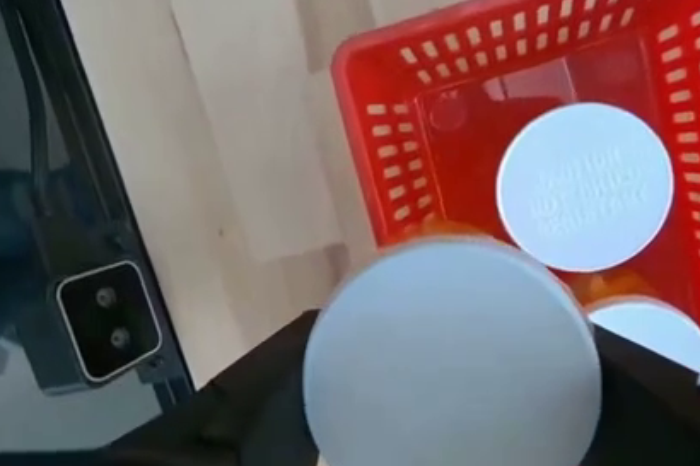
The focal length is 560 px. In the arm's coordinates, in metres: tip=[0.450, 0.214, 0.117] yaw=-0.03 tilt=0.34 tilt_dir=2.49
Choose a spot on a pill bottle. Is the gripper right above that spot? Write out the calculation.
Pill bottle: pixel (455, 381)
Where the gripper would land: (444, 331)
Offset right in the picture ≈ 0.007 m
Offset up in the picture ≈ 0.001 m
Picture right, in the arm's axes = (cos(yaw), sin(yaw)) = (cos(-0.03), sin(-0.03)) = (1.000, -0.030)
Picture up, in the arm's axes = (-sin(yaw), cos(yaw)) = (0.030, 1.000)
Move = offset right * picture right + offset up * picture up = 0.007 * (1.000, -0.030) + 0.001 * (0.030, 1.000) = (0.007, 0.001) m
Target = tip + move = (0.450, 0.214) + (0.007, 0.001) = (0.457, 0.215) m
Length of the move = sqrt(0.007^2 + 0.001^2) = 0.007 m
Lined up (within 0.02 m)? 0.007 < 0.02, so yes
